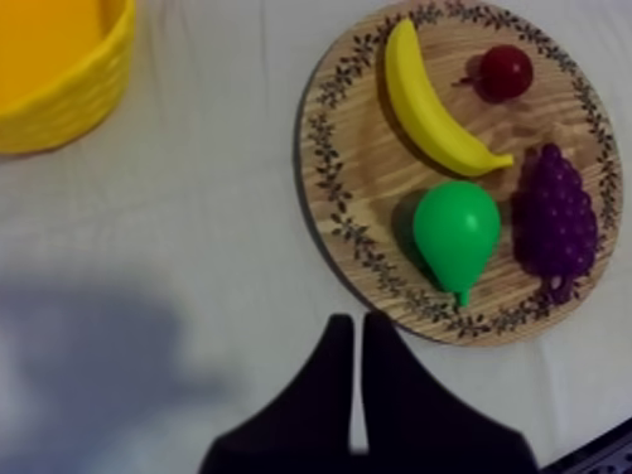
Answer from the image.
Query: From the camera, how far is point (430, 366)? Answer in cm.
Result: The depth is 39.4 cm.
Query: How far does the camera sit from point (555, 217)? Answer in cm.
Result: Approximately 39.7 cm.
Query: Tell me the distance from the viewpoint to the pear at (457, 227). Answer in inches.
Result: About 14.3 in.
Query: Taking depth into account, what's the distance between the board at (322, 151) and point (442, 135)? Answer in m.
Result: I get 0.102 m.
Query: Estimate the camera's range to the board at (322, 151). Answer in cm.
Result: Estimated at 40.4 cm.
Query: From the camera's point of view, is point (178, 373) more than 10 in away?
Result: Yes.
